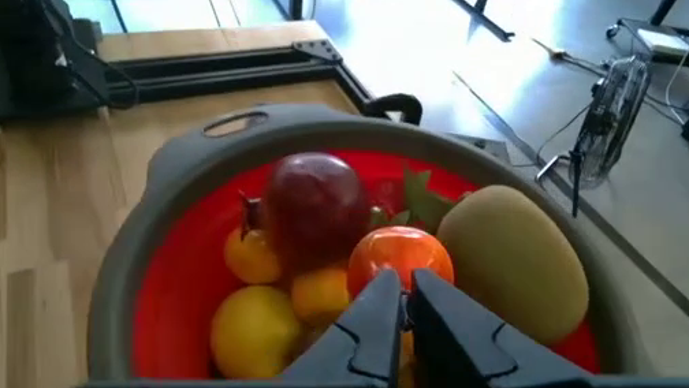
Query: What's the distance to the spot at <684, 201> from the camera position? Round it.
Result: 1.9 m
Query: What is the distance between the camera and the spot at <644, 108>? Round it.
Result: 2.5 m
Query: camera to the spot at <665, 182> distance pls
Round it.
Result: 2.0 m
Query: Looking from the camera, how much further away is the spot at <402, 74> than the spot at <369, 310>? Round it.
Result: 2.3 m
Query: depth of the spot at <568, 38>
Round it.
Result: 3.0 m
